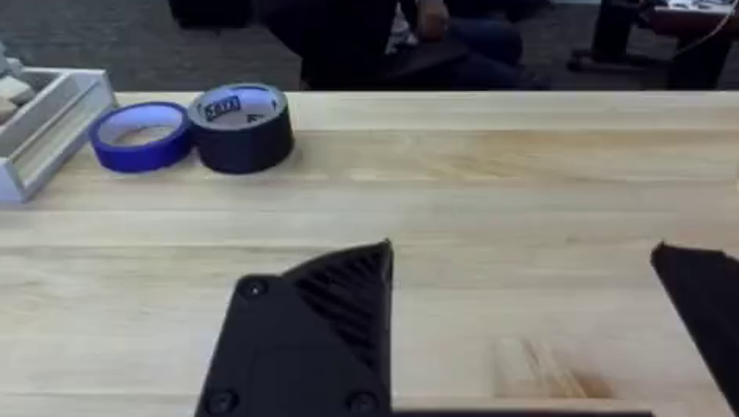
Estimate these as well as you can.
The point at (598, 235) lies at roughly 46cm from the camera.
As the crow flies, the point at (464, 173) to the point at (28, 119) is 43cm.
As far as I can tell, the point at (464, 173) is 54cm from the camera.
Along the camera's viewing axis, the point at (558, 381) is 36cm out.
The estimated depth of the point at (30, 76) from the camera is 64cm.
